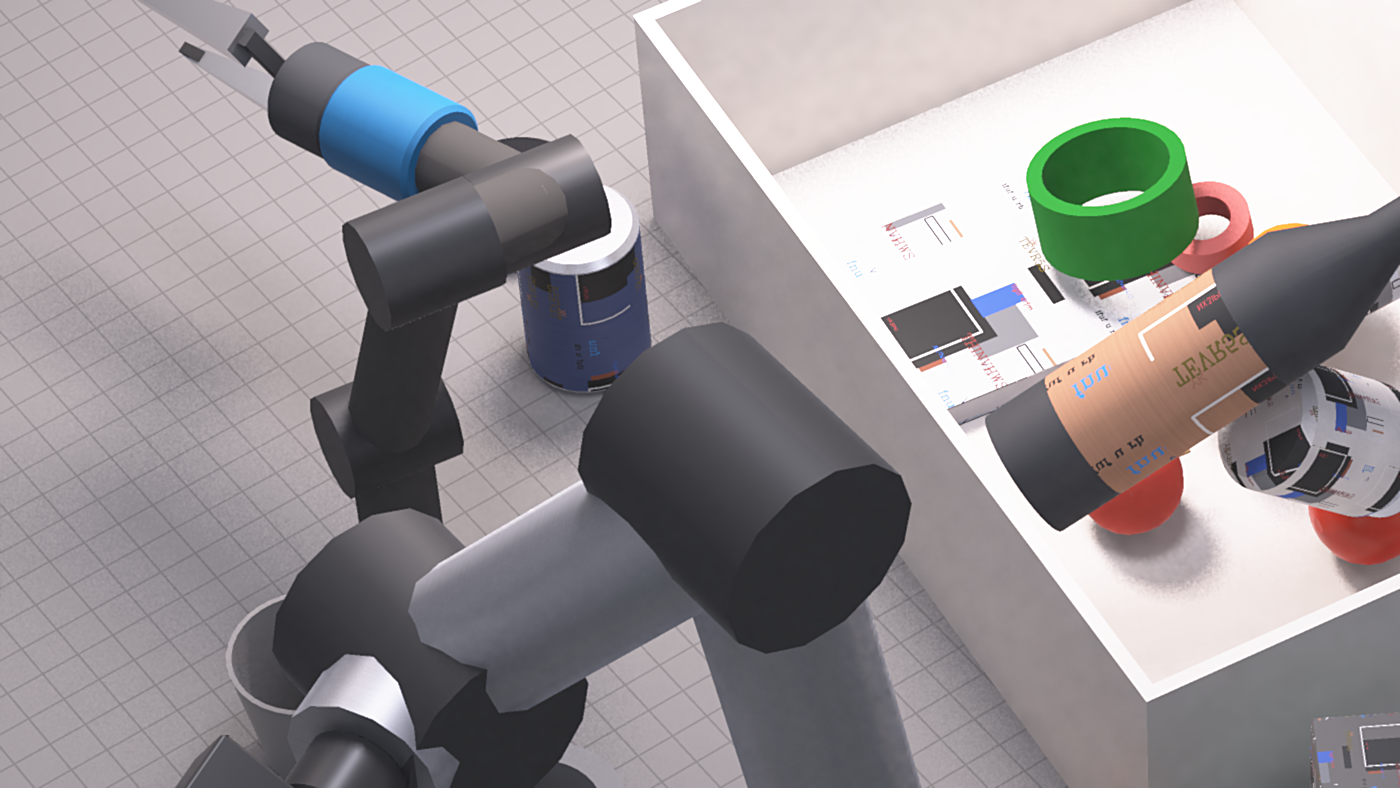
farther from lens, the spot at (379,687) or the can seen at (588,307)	can seen at (588,307)
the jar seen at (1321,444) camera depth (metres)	3.6
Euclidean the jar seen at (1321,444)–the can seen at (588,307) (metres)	0.5
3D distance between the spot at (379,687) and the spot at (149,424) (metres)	0.7
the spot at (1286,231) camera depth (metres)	3.6
